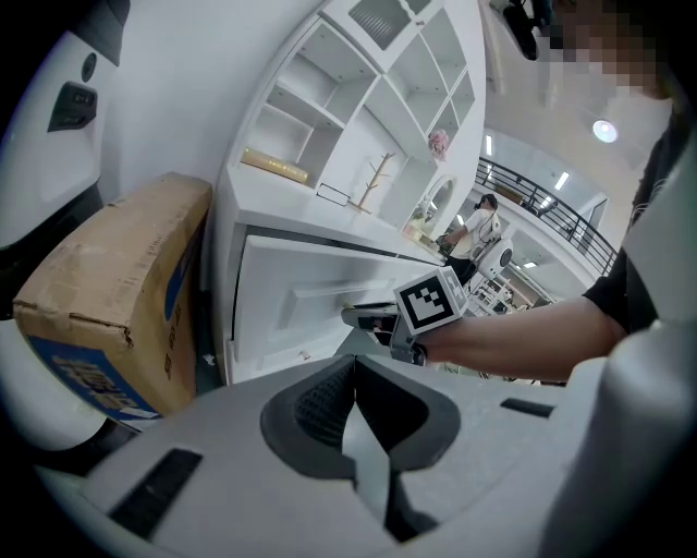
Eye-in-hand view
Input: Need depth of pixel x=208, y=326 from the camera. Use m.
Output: around 0.658 m
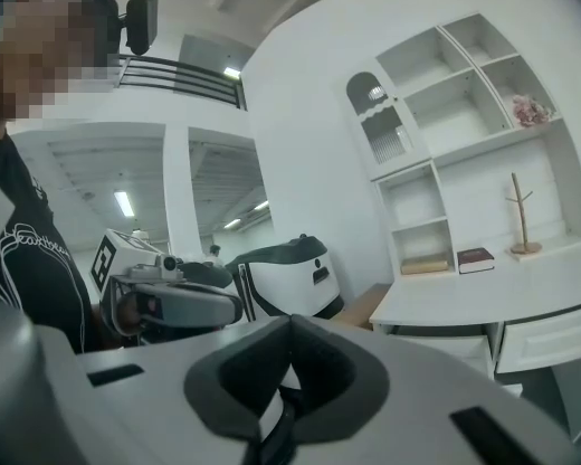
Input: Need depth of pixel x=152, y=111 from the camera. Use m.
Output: around 1.084 m
